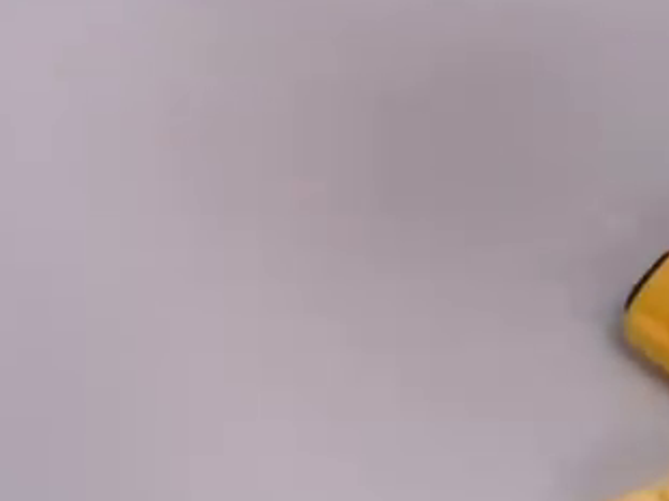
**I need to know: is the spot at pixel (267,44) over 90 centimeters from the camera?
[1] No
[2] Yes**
1

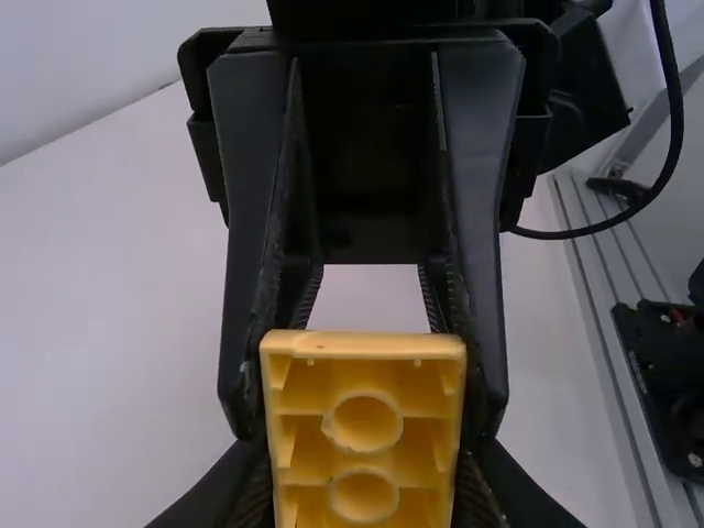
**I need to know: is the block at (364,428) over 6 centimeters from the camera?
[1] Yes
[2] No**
1

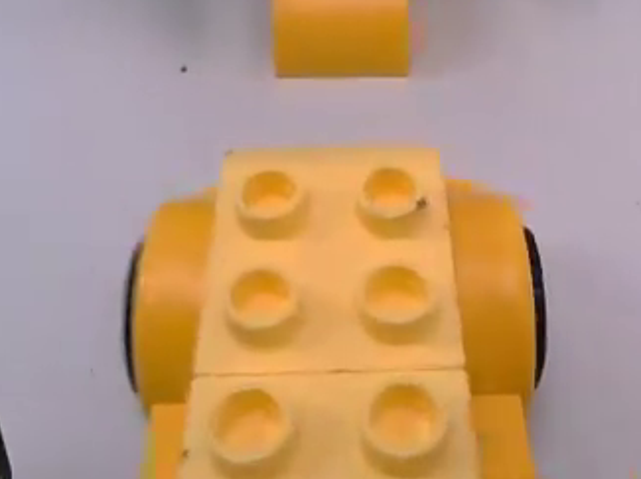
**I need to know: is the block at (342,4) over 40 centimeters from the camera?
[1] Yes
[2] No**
2

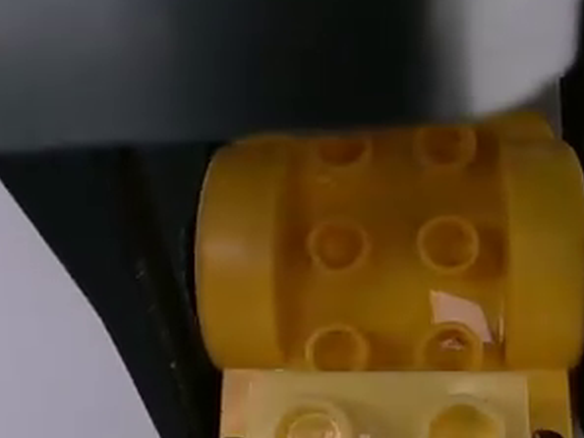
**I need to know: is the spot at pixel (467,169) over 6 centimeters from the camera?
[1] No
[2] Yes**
2

